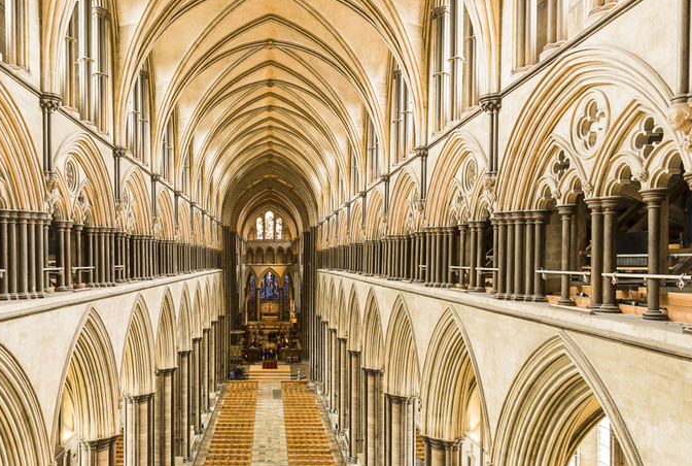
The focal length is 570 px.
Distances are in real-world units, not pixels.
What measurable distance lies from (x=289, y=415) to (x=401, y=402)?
46.2 feet

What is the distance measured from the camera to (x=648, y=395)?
5.55 m

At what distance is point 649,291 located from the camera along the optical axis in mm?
5979

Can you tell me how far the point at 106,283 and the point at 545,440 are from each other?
29.7 feet

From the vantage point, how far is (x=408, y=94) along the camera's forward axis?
56.3ft

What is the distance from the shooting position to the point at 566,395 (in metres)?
7.70

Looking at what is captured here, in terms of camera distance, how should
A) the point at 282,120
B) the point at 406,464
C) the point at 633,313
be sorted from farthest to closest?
1. the point at 282,120
2. the point at 406,464
3. the point at 633,313

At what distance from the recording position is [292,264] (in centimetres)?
5404

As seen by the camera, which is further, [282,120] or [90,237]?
[282,120]

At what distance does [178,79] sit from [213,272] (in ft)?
53.3

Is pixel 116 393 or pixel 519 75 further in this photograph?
pixel 116 393

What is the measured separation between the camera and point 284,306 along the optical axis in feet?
173

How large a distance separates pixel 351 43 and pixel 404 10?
4.60 m

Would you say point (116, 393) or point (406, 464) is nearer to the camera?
point (116, 393)

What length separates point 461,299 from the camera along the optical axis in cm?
1001

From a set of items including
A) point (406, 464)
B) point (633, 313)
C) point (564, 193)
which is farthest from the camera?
point (406, 464)

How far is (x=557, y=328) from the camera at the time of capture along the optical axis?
7.17m

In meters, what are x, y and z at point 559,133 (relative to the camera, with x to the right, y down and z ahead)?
(2.61, -1.23, 7.67)

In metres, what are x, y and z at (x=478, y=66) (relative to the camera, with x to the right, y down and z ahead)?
(2.18, -2.83, 10.35)

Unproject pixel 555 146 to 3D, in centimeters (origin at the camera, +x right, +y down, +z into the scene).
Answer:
(265, -110, 793)

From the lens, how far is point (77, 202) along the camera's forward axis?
10520 millimetres

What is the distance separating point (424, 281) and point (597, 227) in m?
6.72

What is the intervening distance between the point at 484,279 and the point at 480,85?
3453 millimetres
